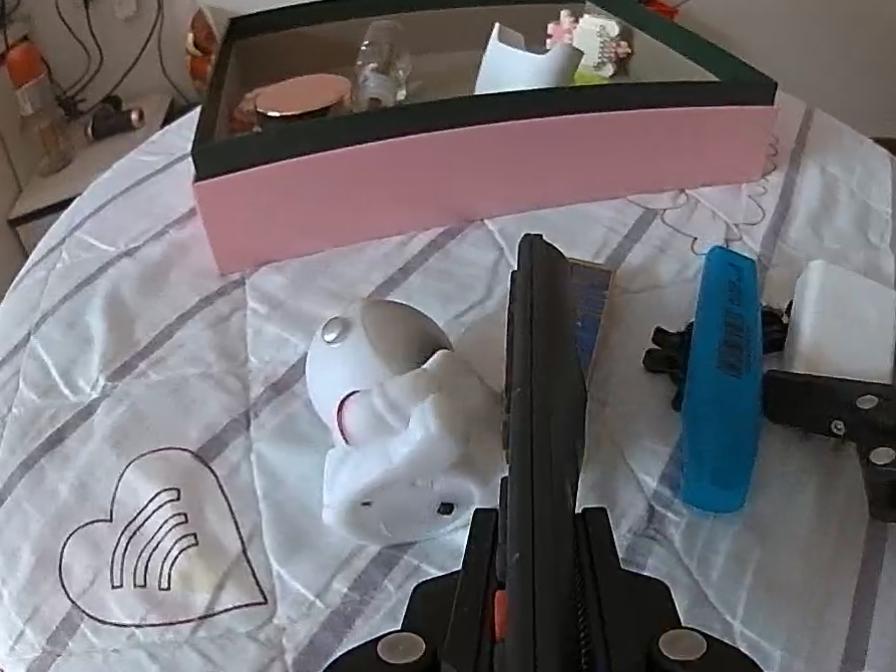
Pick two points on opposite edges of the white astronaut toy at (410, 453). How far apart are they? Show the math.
Physical span ≈ 6.5 cm
Opposite edges: (391, 301), (421, 538)
Span in the image = √((421 − 391)² + (538 − 301)²) = 239 px
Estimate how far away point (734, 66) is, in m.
0.30
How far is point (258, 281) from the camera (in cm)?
23.3
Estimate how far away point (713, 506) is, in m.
0.17
